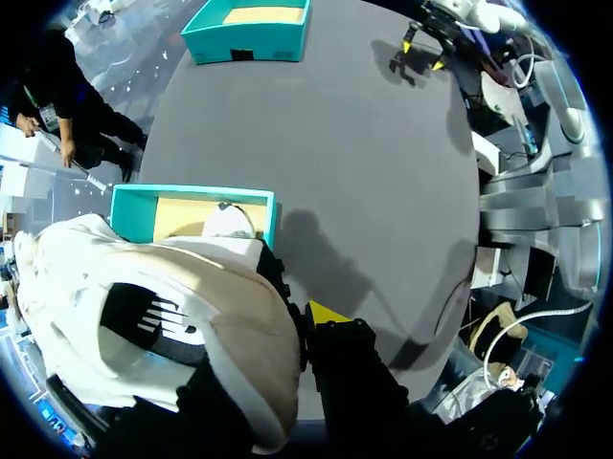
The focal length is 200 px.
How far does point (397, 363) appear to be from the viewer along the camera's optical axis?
43.5 centimetres

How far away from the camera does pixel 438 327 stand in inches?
17.45

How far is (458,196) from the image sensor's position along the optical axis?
0.44 metres

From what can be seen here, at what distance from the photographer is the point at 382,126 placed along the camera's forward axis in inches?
16.72

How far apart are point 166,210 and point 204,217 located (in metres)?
0.10

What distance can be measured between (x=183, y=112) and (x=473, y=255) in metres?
0.91

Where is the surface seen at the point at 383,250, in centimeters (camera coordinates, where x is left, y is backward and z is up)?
(-18.7, -42.6, -4.7)

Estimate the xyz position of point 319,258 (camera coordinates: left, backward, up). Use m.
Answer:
(-0.040, -0.415, -0.061)

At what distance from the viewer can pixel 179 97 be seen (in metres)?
0.38

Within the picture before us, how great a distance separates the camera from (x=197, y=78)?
0.38m

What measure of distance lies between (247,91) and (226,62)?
14.6 centimetres

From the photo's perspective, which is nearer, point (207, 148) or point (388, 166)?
point (207, 148)

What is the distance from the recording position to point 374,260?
42.4 centimetres

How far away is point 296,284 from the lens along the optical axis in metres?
0.41

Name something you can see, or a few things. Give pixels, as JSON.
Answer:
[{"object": "white shoe", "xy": [173, 316]}]

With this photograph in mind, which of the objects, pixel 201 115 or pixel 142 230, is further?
pixel 201 115

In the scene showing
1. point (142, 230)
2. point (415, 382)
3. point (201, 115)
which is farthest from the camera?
point (415, 382)

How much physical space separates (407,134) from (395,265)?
33.5 cm
